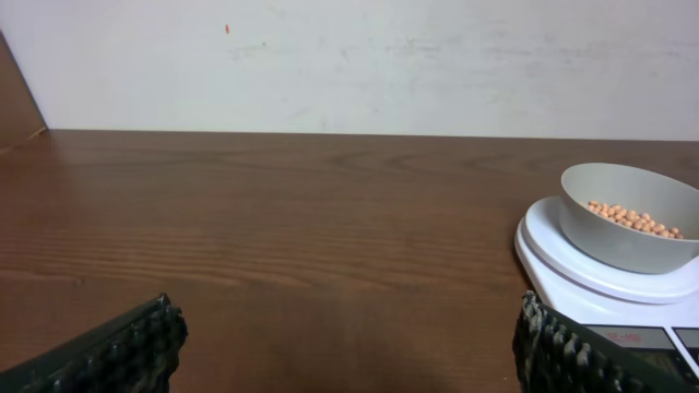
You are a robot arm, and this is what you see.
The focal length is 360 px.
From the tips of the fingers, how far is it to the scale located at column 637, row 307 in m? Number only.
Answer: 0.292
How far is the bowl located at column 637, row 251 from me, looking through this camera in m? Number only.
Answer: 0.267
In which direction and by how much should the end effector translate sideways to align with the bowl in m? Number only. Positive means left.
Answer: -0.217
